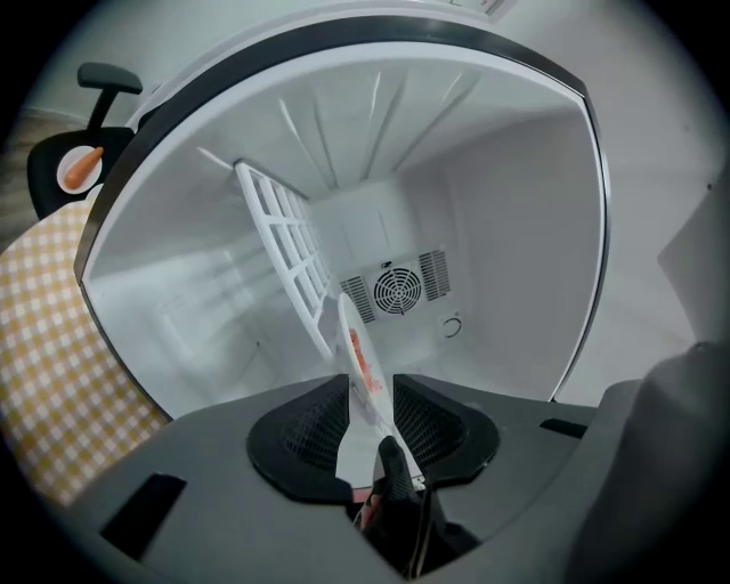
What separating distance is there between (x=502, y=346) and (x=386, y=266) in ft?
0.78

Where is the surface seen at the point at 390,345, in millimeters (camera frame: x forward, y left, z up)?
(324, -43, -108)

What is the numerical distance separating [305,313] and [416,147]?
0.17 meters

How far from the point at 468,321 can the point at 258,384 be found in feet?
1.31

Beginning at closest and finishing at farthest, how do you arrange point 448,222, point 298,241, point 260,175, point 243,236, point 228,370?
point 260,175 → point 298,241 → point 228,370 → point 243,236 → point 448,222

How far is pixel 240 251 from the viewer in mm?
232

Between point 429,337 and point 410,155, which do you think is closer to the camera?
point 410,155

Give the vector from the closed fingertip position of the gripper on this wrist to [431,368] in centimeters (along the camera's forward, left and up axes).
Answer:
(20.7, -11.9, -10.7)

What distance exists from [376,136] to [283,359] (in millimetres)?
358

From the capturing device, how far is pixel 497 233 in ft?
0.61

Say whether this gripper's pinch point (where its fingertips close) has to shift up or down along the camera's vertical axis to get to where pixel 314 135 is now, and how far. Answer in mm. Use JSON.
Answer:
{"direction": "up", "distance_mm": 138}

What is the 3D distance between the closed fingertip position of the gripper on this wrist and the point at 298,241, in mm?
116

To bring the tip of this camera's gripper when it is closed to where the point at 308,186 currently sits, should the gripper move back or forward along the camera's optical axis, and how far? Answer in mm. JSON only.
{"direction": "forward", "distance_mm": 48}

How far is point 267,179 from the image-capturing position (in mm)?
95

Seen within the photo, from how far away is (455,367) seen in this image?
0.978 feet

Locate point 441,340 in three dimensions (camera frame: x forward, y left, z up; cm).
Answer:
(33.7, -15.4, -10.7)

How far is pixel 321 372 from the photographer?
0.33m

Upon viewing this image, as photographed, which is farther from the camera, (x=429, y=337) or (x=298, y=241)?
(x=429, y=337)

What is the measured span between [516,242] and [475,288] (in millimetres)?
131

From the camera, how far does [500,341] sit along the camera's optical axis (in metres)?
0.24

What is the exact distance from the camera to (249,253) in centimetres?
23.7

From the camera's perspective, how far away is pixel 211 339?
0.17 m

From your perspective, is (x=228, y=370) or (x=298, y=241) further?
(x=228, y=370)

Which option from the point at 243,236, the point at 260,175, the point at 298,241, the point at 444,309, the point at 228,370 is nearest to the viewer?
the point at 260,175

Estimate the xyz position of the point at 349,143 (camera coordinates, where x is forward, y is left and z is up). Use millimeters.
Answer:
(95, 13, 98)

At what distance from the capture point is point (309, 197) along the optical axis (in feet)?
0.66

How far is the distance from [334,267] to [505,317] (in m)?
0.28
